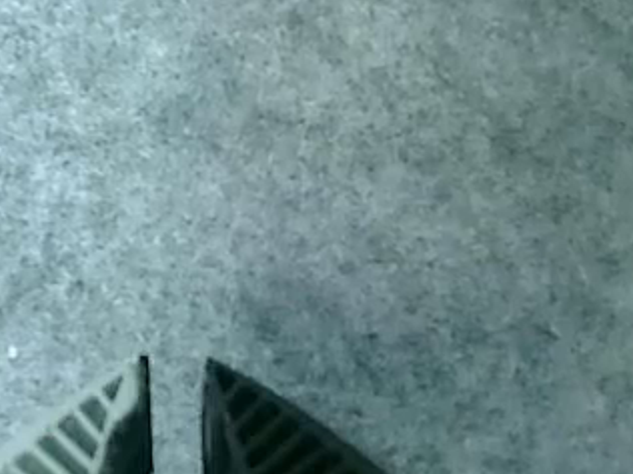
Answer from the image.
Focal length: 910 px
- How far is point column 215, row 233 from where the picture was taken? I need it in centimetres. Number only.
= 15.6
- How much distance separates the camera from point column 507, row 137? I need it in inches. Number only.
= 6.5
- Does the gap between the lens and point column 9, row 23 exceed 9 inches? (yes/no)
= No.
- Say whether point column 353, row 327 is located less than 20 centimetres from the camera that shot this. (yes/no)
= Yes.
